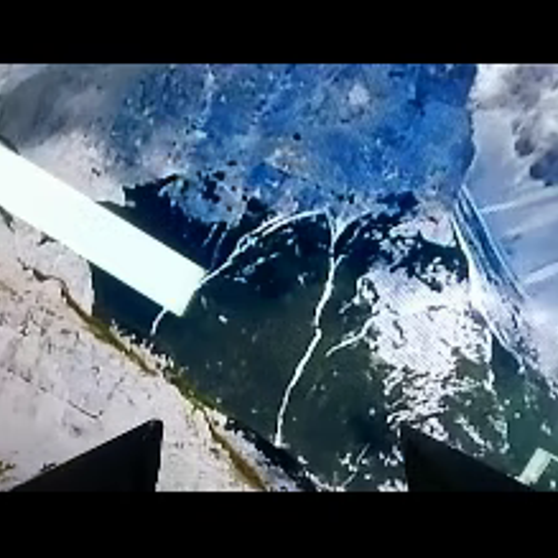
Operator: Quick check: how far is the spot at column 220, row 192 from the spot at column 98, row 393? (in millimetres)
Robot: 153 mm
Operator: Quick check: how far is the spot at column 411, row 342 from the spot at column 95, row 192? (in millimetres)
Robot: 216 mm
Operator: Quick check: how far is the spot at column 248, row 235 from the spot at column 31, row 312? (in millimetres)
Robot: 150 mm
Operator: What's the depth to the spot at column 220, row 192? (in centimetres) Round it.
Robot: 36 cm
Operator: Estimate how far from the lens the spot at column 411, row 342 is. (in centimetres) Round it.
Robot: 36 cm
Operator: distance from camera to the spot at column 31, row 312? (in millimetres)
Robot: 370 mm
